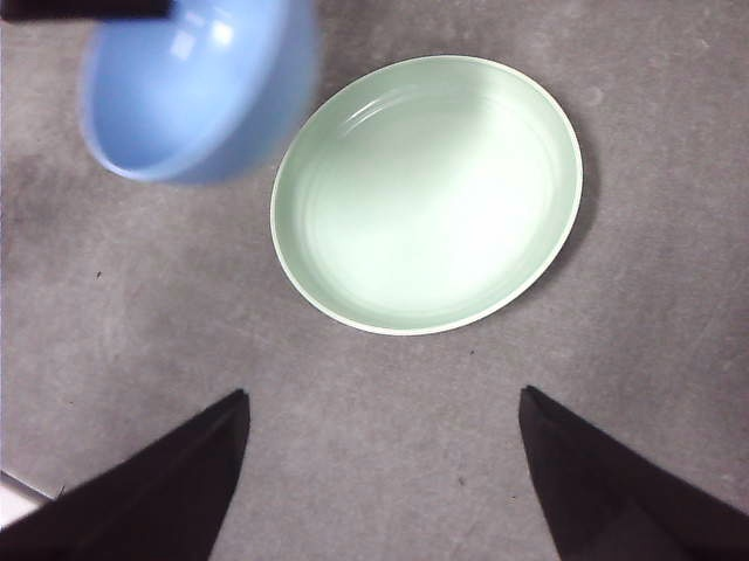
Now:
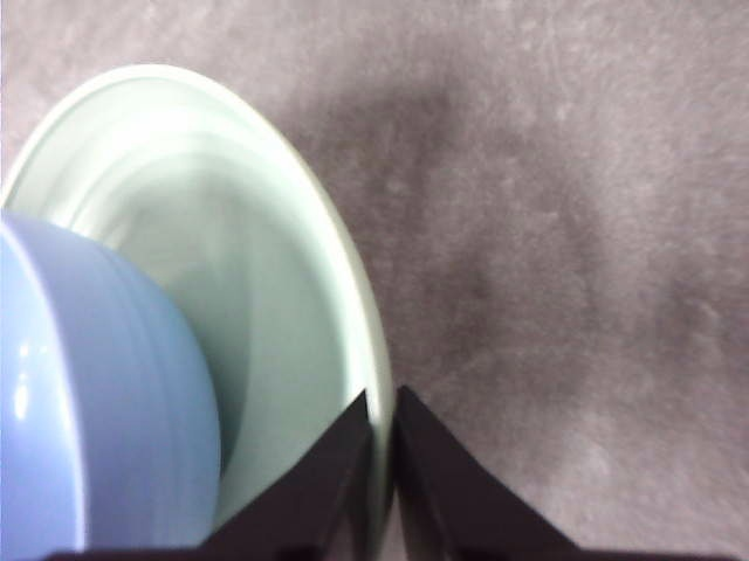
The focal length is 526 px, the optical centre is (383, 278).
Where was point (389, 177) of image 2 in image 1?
[373, 51]
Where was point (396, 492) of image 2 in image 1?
on the gripper
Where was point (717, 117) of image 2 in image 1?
[526, 46]
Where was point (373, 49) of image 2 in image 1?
out of view
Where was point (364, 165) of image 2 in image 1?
[360, 43]
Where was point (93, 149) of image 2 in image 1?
out of view
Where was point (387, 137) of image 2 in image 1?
[376, 32]
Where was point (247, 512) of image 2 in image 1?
on the gripper
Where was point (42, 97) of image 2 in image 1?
out of view
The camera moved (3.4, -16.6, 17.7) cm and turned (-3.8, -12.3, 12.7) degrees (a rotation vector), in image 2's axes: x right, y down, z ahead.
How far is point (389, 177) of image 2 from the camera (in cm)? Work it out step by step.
Same point in image 1: (373, 51)
Lens distortion: small
With the camera's turn undone = (373, 51) rotated by (3.8, 12.3, -12.7) degrees = (431, 2)
Parallax in y = 2 - 177 = -175 px
Pixels from centre = 2 - 278 = -276 px
Depth = (focal length * move down - pixels from centre * move ahead) / parallax = (526 * (-16.6) - (-276) * 17.7) / (-175) = (-8731.6 - (-4885.2)) / (-175) = -3846.4 / (-175) = 22.0 cm
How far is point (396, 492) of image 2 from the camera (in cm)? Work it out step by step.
Same point in image 1: it moves with the camera, so can't triangulate
Depth by eye ~ 11.4 cm
